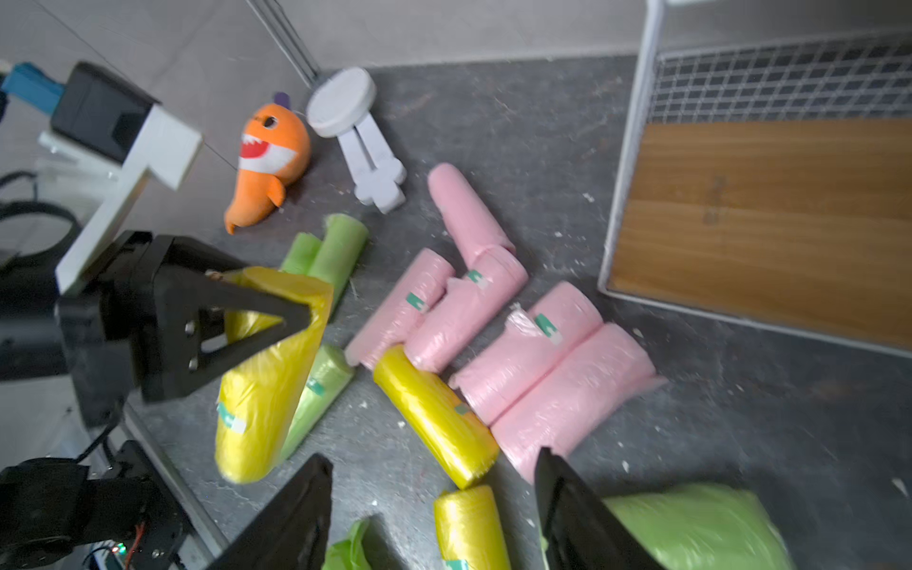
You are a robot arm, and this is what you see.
Query: A vertical partition drawn in the image halfway between the green roll @ 330,373 and the pink roll @ 482,291 splits the picture in two. Which part holds the green roll @ 330,373: right or left?
Result: left
Query: If this picture were rotated 180 degrees, would the pink roll @ 482,291 end up to the left or right of the green roll @ 330,373?
Result: left
